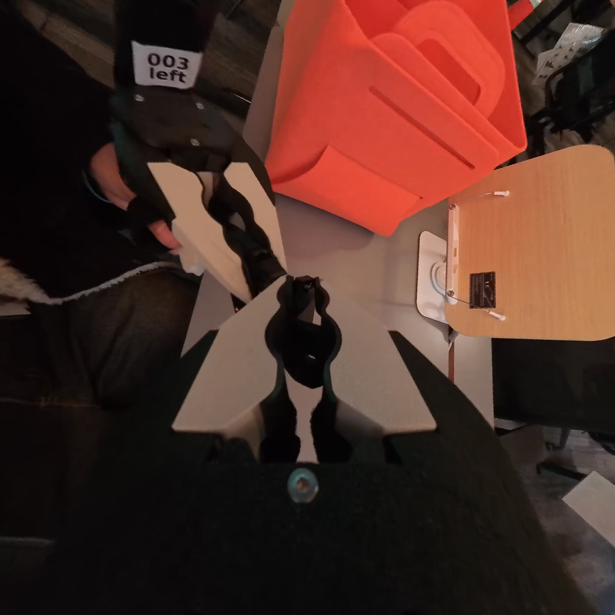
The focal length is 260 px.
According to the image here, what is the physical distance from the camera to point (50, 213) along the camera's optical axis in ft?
1.035

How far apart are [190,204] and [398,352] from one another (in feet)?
0.461

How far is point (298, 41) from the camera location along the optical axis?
0.368m

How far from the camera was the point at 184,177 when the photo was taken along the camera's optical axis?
0.157 metres

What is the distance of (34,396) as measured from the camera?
0.293 metres

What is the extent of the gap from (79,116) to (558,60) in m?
3.888

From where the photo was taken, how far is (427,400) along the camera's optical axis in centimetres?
7.0

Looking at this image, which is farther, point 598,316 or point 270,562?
point 598,316

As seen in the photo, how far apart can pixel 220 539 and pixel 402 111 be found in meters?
0.407

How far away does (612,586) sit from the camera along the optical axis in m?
2.097

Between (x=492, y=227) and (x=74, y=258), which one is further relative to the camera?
(x=492, y=227)

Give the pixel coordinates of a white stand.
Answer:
(539,239)

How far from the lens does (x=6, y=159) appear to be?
0.271m

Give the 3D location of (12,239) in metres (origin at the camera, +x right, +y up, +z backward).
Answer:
(-0.337, 0.077, -0.294)

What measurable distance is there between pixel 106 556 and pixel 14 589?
0.436 m

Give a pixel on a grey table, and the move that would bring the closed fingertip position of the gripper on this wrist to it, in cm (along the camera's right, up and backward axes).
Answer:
(366, 282), offset (12.4, 3.6, -39.0)

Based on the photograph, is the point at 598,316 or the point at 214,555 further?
the point at 598,316

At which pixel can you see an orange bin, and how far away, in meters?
(382, 116), 0.319 meters

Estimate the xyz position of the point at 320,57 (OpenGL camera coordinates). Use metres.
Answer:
(0.014, 0.270, -0.280)

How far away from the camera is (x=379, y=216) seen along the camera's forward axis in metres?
0.483
